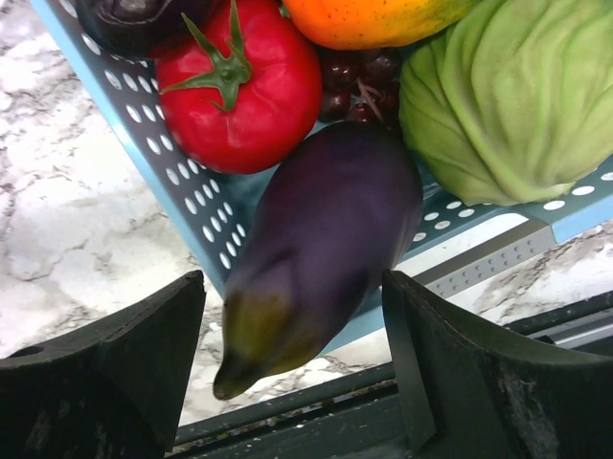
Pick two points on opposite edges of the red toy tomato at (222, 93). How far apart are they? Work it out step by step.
True size ~ 7.2 cm
Endpoints: (164, 113), (317, 61)
Size in the image = sqrt((317 - 164)**2 + (113 - 61)**2) = 162 px
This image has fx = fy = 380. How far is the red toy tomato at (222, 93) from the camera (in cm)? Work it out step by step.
Depth = focal length * true size / size in the image = 380 * 7.2 / 162 = 16.9 cm
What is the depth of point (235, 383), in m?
0.12
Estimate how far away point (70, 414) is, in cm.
6.6
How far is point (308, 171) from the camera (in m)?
0.16
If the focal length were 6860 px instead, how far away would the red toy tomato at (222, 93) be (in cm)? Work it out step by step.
Depth = focal length * true size / size in the image = 6860 * 7.2 / 162 = 304.9 cm
